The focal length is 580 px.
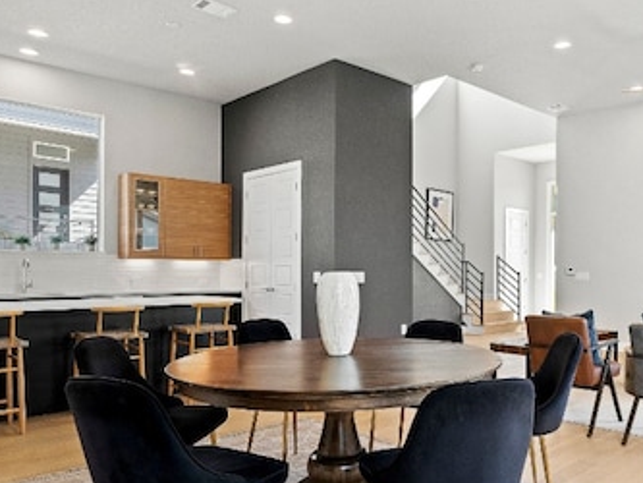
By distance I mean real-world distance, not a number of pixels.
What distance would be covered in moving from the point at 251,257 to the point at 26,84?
2.91 metres

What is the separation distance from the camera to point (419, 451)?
1.76 m

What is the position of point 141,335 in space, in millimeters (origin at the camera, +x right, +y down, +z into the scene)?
(-1456, 795, 5194)

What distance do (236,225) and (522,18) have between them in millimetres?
4218

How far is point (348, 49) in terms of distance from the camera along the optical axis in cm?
579

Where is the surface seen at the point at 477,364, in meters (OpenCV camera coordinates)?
(0.69, 0.54, 2.46)

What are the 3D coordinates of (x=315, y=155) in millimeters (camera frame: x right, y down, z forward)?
(-22, -888, 6250)

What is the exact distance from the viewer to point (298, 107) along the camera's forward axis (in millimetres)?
6586

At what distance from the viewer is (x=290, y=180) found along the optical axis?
6.56 metres

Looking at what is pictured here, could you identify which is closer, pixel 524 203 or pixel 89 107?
pixel 89 107

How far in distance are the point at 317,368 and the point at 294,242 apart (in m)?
4.02

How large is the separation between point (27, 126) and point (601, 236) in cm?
717

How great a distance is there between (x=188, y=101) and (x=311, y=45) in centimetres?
253

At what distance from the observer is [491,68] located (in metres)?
6.21

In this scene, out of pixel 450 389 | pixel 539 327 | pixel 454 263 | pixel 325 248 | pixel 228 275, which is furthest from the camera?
pixel 454 263

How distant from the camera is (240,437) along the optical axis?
4.26 metres

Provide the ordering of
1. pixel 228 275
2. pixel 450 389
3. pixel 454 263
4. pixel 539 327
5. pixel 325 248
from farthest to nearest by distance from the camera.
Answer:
pixel 454 263 > pixel 228 275 > pixel 325 248 > pixel 539 327 > pixel 450 389

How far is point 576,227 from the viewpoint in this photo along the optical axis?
26.3 feet

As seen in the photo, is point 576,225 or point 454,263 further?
point 454,263

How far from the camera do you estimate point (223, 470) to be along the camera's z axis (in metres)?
2.26

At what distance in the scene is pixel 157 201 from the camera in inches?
284

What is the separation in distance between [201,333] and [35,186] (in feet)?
9.05
